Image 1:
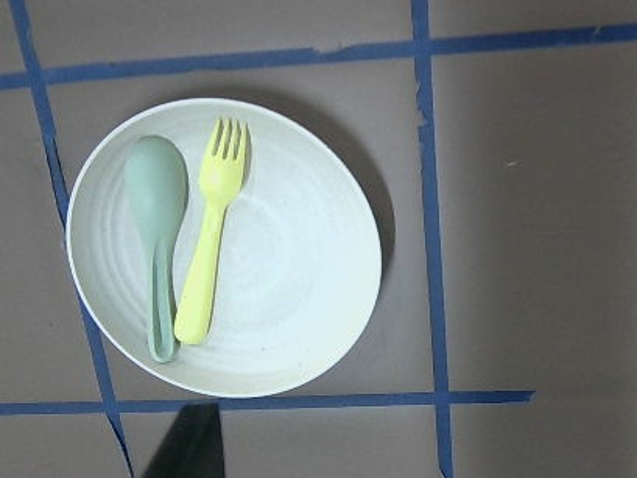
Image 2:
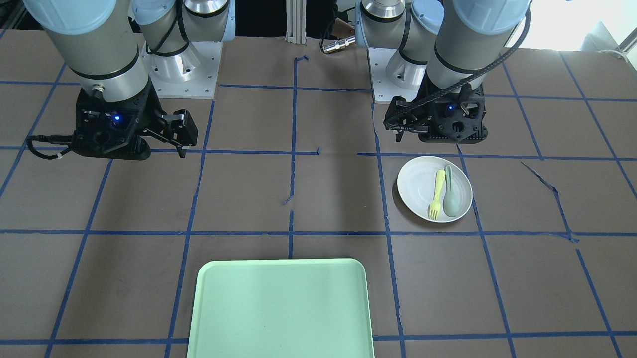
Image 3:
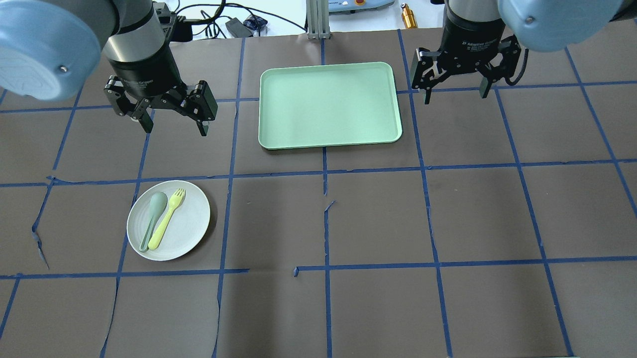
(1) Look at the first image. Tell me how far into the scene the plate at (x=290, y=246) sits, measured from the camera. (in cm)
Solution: 47.2
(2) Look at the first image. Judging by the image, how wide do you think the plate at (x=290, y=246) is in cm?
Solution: 19.8
